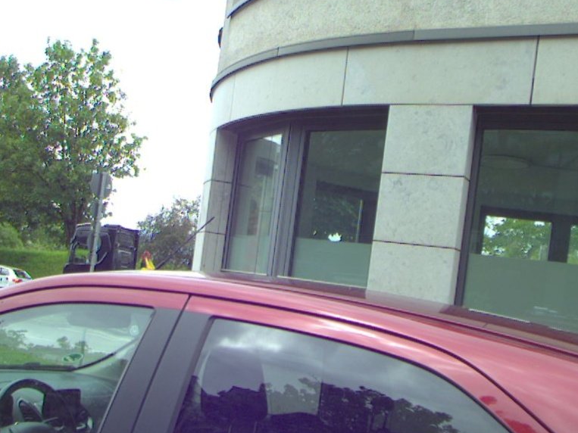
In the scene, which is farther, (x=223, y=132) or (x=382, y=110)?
(x=223, y=132)

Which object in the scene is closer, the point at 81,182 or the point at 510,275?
the point at 510,275

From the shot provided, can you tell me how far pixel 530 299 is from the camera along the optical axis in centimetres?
553

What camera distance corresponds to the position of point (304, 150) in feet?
21.6

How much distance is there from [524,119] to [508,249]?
35.2 inches

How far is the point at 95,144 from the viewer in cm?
3521

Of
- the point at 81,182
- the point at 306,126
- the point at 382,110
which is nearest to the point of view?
the point at 382,110

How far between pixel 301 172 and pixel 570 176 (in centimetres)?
387

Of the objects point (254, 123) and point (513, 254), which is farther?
point (254, 123)

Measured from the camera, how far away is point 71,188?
32.8 metres

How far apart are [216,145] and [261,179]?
65 cm

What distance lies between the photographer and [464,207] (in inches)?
220

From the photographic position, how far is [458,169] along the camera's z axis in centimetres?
557

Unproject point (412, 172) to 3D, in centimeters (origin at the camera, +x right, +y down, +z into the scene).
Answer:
(89, -30, 572)

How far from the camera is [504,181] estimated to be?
9739 mm

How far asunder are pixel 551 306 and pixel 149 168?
104 ft

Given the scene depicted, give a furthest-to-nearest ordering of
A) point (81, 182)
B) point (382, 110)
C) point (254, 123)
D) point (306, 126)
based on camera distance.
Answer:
point (81, 182) → point (254, 123) → point (306, 126) → point (382, 110)

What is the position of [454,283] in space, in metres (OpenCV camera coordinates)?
(1.17, 0.47, 5.53)

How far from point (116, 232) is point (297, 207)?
23829 millimetres

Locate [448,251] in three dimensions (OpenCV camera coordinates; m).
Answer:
(1.12, 0.25, 5.55)

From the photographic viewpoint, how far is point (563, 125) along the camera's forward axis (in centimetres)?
554

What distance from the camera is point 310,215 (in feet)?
21.3

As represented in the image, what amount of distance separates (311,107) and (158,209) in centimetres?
3481
